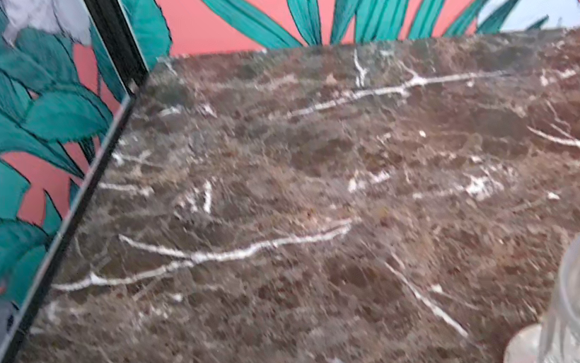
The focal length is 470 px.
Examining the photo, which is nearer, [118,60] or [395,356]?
[395,356]

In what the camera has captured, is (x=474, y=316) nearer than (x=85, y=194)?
Yes

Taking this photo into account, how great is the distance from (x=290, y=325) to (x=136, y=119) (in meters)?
0.338

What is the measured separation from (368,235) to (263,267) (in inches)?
3.90

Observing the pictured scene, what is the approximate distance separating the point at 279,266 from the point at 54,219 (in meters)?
0.291

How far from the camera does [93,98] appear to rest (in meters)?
0.633

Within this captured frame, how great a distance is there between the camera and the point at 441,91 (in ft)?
1.778

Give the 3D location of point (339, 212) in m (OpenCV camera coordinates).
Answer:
(0.047, 0.028, 0.455)

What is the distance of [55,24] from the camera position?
1.844 ft

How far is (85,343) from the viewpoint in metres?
0.409

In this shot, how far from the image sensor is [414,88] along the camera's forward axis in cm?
55.2

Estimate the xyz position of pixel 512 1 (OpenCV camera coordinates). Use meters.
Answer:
(0.275, -0.208, 0.582)

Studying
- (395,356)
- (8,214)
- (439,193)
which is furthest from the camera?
(8,214)

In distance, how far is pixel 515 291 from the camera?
377 millimetres

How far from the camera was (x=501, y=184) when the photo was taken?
0.445 meters

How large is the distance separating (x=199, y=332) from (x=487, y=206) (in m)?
0.276

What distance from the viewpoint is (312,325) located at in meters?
0.387

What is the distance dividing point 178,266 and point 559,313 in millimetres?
321

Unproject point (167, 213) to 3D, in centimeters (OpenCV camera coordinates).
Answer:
(-12.5, 3.0, 49.2)

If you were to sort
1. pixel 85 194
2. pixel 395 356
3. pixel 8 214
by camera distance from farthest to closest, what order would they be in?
pixel 85 194, pixel 8 214, pixel 395 356

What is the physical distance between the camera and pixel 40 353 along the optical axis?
410mm

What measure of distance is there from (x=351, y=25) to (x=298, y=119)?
0.532 feet

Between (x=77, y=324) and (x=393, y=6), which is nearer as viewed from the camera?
(x=77, y=324)
